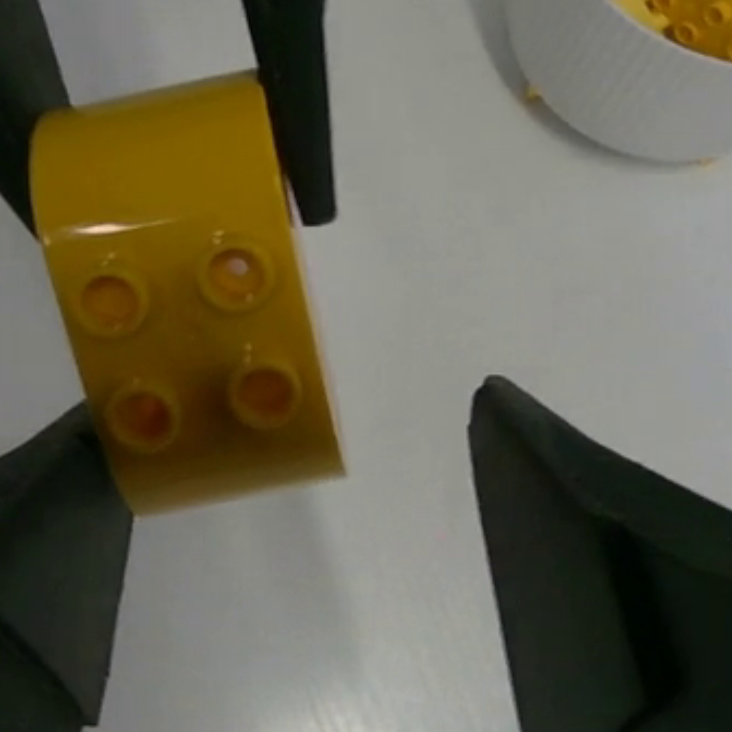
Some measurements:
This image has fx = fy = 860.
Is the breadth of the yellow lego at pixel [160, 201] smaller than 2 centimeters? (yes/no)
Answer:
no
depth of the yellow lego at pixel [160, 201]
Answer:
~10.9 centimeters
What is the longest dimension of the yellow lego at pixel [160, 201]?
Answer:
~5.6 centimeters
